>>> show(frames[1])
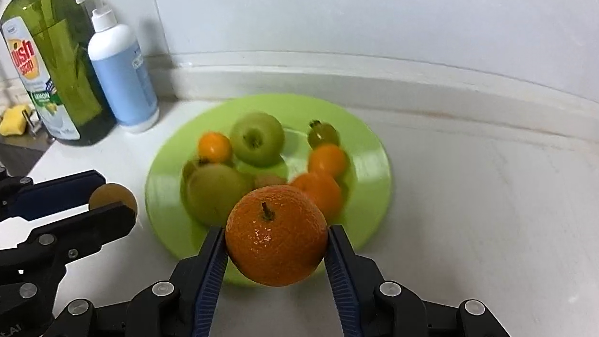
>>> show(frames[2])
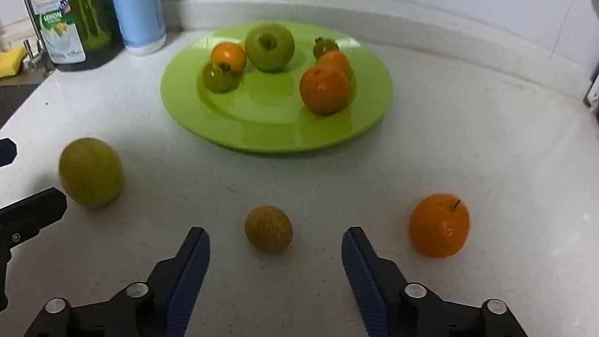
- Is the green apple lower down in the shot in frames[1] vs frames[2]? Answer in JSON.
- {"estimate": "yes"}
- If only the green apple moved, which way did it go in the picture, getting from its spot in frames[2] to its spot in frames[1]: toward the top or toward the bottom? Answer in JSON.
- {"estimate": "toward the bottom"}
